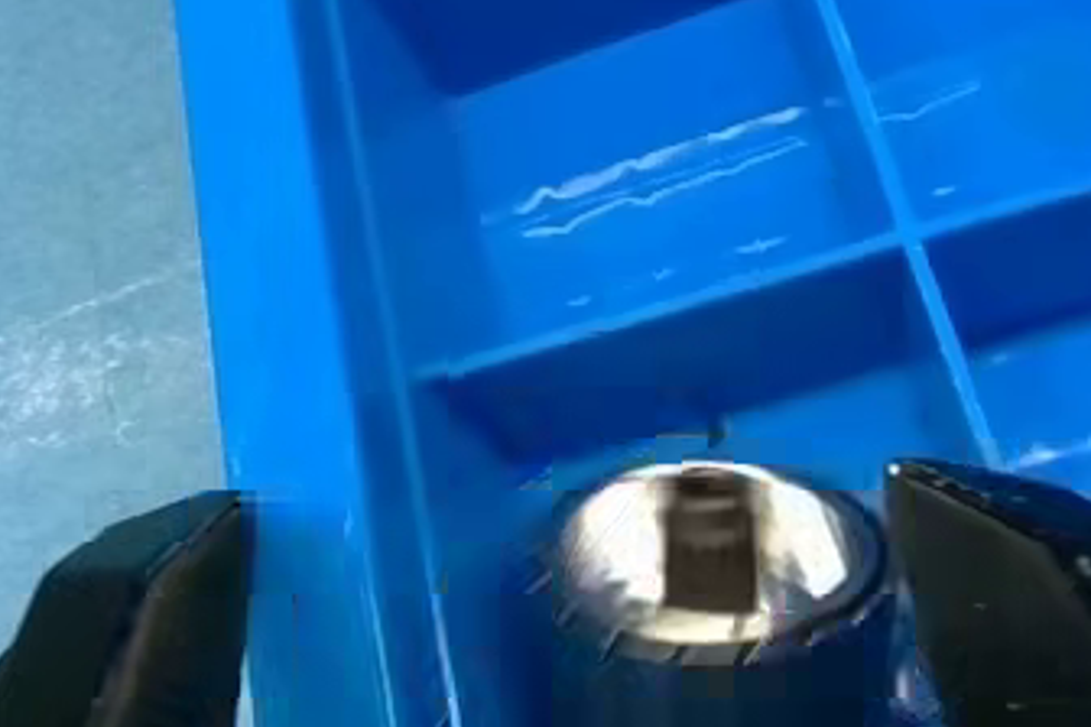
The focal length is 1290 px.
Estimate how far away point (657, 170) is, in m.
0.163
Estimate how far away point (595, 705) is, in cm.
11.0
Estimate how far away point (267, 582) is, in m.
0.105
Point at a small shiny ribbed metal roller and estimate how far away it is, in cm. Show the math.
Pixel: (725, 608)
Opposite edges: (563, 640), (891, 640)
Apparent size = 891 - 563 = 328 px
True size ~ 2.8 cm
Depth = focal length * true size / apparent size = 1290 * 2.8 / 328 = 11.0 cm
